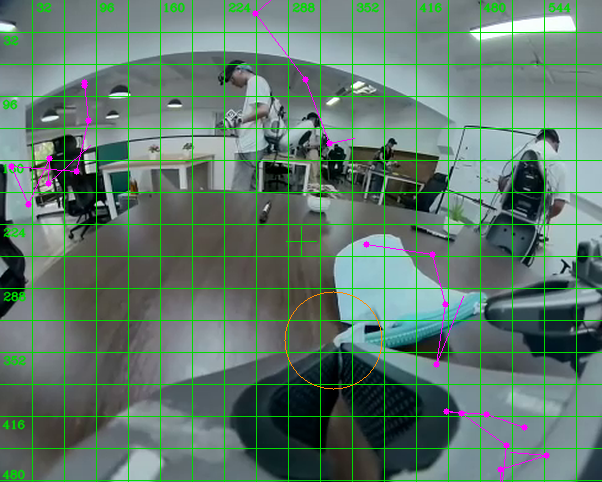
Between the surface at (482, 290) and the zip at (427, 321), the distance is 25 cm.
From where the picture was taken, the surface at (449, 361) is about 13 cm away.
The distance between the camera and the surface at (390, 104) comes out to 383 cm.
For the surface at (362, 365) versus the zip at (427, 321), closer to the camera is the surface at (362, 365).
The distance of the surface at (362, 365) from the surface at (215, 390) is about 7 cm.
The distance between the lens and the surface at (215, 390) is 5 cm.
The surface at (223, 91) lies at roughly 395 cm from the camera.
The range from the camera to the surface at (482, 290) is 24 cm.
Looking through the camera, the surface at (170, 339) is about 15 cm away.
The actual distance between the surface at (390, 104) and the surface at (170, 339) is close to 568 cm.
